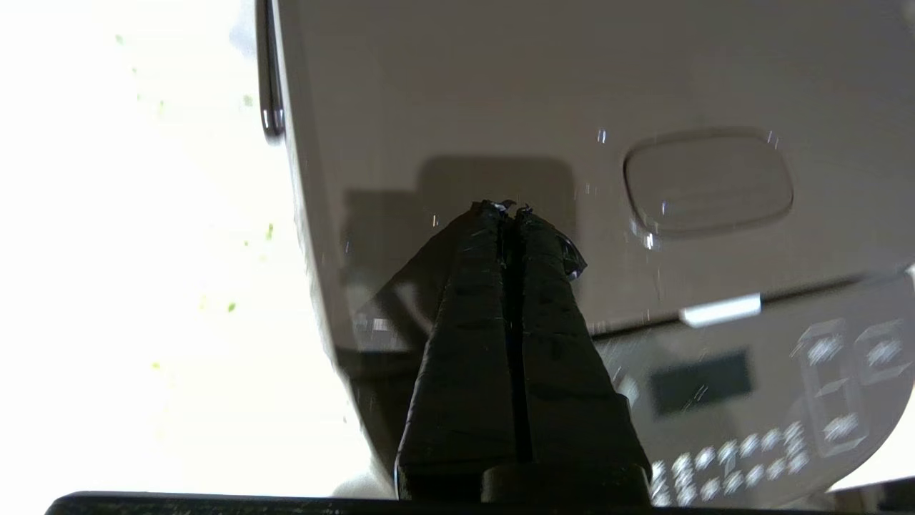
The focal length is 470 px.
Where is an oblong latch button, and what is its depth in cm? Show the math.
Position in the image: (707, 182)
Endpoints: (700, 129), (715, 232)
Size in pixels = sqrt((715 - 700)^2 + (232 - 129)^2) = 104 px
Actual size ≈ 3.7 cm
Depth = focal length * actual size / size in pixels = 470 * 3.7 / 104 = 16.7 cm
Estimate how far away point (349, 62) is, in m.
0.15
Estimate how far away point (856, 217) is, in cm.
17.3
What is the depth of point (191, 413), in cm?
29.3
